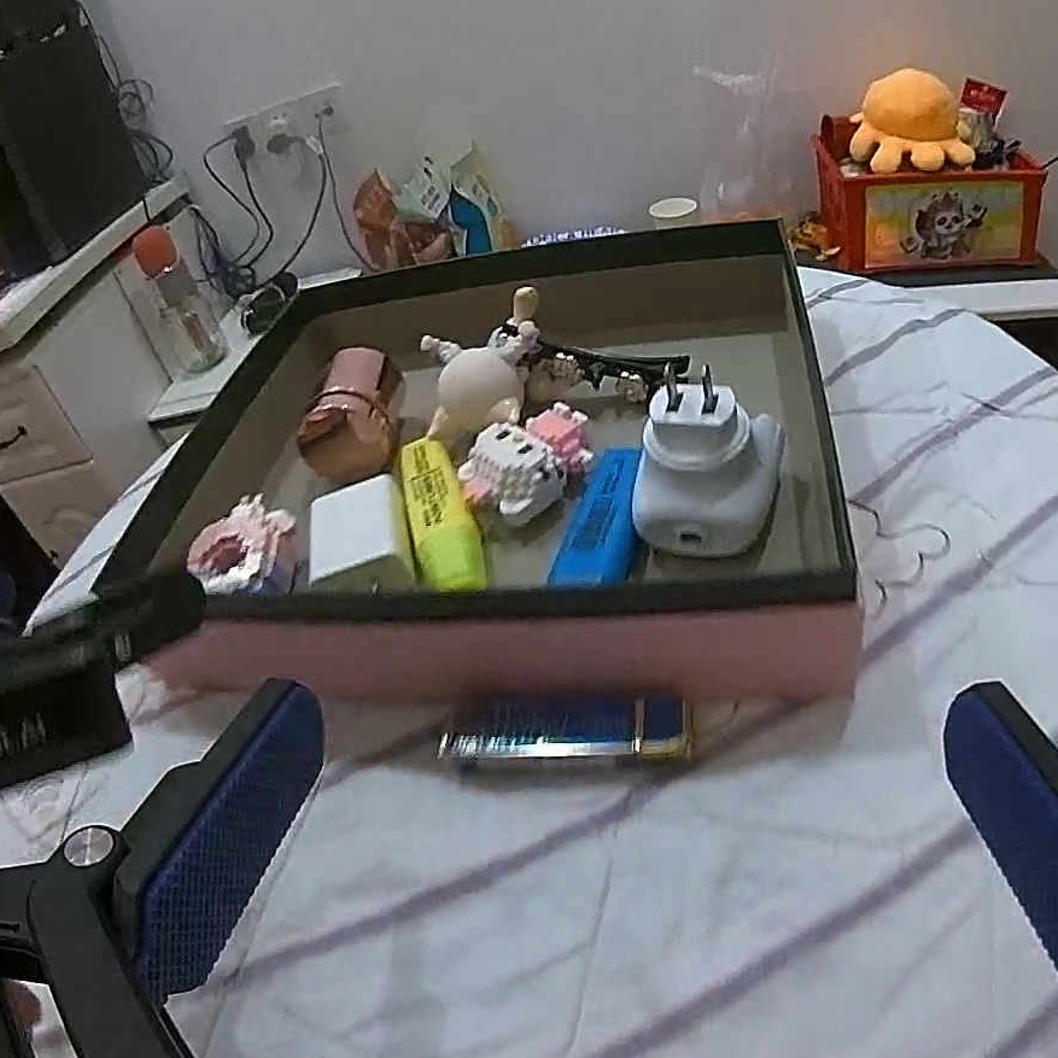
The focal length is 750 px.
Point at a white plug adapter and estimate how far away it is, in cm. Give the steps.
Location: (705, 466)
Opposite edges: (695, 559), (722, 386)
Apparent span = √((722 − 695)² + (559 − 386)²) = 175 px
Physical span ≈ 6.2 cm
Depth = focal length × physical span / apparent span = 750 × 6.2 / 175 = 26.6 cm
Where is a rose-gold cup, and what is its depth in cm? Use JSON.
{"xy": [352, 410], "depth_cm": 32.0}
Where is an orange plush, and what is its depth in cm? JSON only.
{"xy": [909, 112], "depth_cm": 91.8}
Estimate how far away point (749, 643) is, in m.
0.21
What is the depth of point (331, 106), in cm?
110.2
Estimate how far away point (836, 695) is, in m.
0.22
